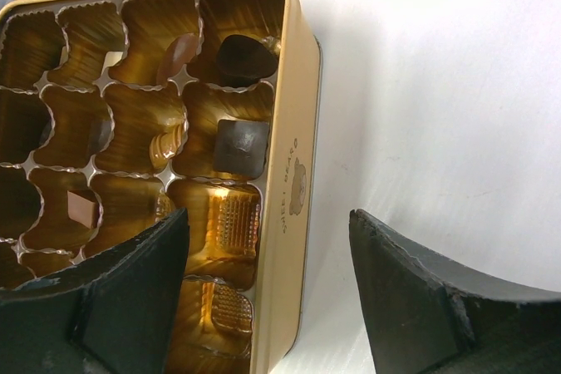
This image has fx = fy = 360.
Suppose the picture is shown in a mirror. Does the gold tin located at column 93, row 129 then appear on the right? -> yes
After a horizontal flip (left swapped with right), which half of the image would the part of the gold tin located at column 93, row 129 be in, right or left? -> right
